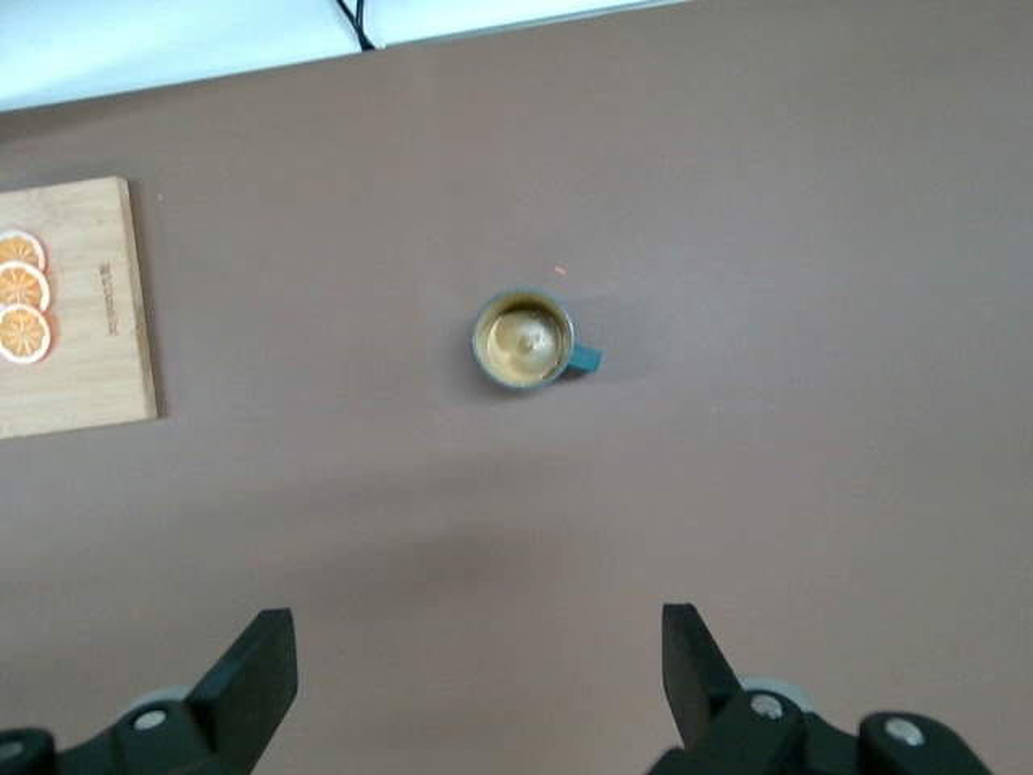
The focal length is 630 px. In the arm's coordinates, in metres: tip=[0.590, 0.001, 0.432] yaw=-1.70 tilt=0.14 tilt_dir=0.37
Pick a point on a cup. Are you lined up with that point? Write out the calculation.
Cup: at (525, 346)
Going straight down, the gripper lands at: (536, 456)
Offset right in the image ≈ -0.009 m
Offset up in the image ≈ 0.105 m
Image right, in the arm's axes = (cos(yaw), sin(yaw)) = (cos(-1.70), sin(-1.70)) = (-0.129, -0.992)
Image up, in the arm's axes = (-sin(yaw), cos(yaw)) = (0.992, -0.129)
Move = offset right × image right + offset up × image up = -0.009 × (-0.129, -0.992) + 0.105 × (0.992, -0.129) = (0.105, -0.005) m
Target = tip + move = (0.590, 0.001) + (0.105, -0.005) = (0.695, -0.004) m
Distance to move = √(0.105² + (-0.005)²) = 0.105 m
Lined up (within 0.02 m)? 0.105 ≥ 0.02, so no
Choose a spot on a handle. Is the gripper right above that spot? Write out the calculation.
Handle: at (586, 359)
Going straight down, the gripper lands at: (536, 456)
Offset right in the image ≈ 0.049 m
Offset up in the image ≈ 0.091 m
Image right, in the arm's axes = (cos(yaw), sin(yaw)) = (cos(-1.70), sin(-1.70)) = (-0.129, -0.992)
Image up, in the arm's axes = (-sin(yaw), cos(yaw)) = (0.992, -0.129)
Move = offset right × image right + offset up × image up = 0.049 × (-0.129, -0.992) + 0.091 × (0.992, -0.129) = (0.084, -0.060) m
Target = tip + move = (0.590, 0.001) + (0.084, -0.060) = (0.674, -0.059) m
Distance to move = √(0.084² + (-0.060)²) = 0.103 m
Lined up (within 0.02 m)? 0.103 ≥ 0.02, so no
